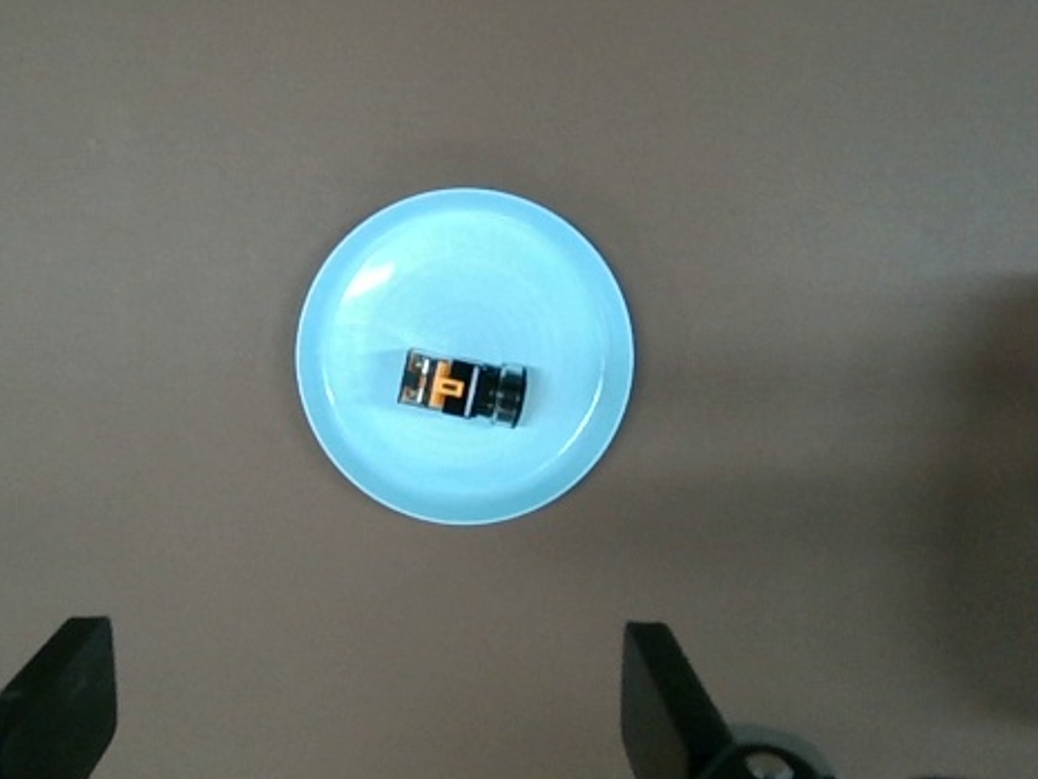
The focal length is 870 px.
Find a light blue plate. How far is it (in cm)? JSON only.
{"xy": [463, 275], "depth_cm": 48.9}
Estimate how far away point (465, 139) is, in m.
0.491
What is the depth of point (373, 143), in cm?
49.3
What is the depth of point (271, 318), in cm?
50.1
